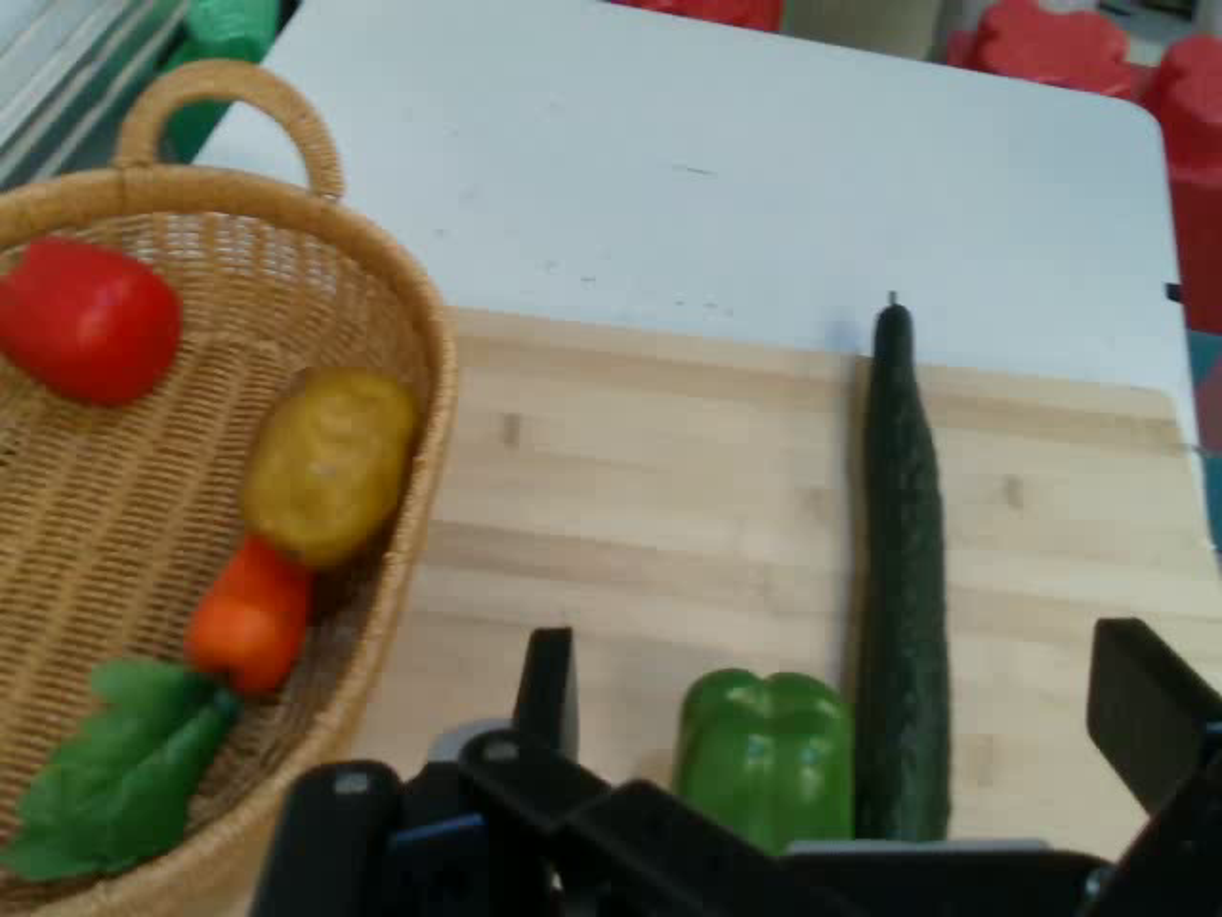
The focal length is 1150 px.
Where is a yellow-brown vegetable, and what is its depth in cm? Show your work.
Pixel: (329, 463)
Opposite edges: (258, 437), (399, 490)
Apparent size = √((399 - 258)² + (490 - 437)²) = 151 px
Actual size ≈ 5.8 cm
Distance = focal length × actual size / apparent size = 1150 × 5.8 / 151 = 44.2 cm
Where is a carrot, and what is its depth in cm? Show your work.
Pixel: (252, 619)
Opposite edges: (224, 675), (286, 561)
Apparent size = √((286 - 224)² + (675 - 561)²) = 130 px
Actual size ≈ 4.8 cm
Distance = focal length × actual size / apparent size = 1150 × 4.8 / 130 = 42.5 cm
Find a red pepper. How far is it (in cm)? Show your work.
Pixel: (90, 323)
Opposite edges: (66, 393), (107, 248)
Apparent size = √((107 - 66)² + (393 - 248)²) = 151 px
Actual size ≈ 6.7 cm
Distance = focal length × actual size / apparent size = 1150 × 6.7 / 151 = 51.0 cm
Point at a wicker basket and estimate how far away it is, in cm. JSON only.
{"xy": [121, 526], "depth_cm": 50.9}
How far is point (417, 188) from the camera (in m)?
0.680
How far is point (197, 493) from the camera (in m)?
0.523
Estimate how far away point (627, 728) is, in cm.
47.7
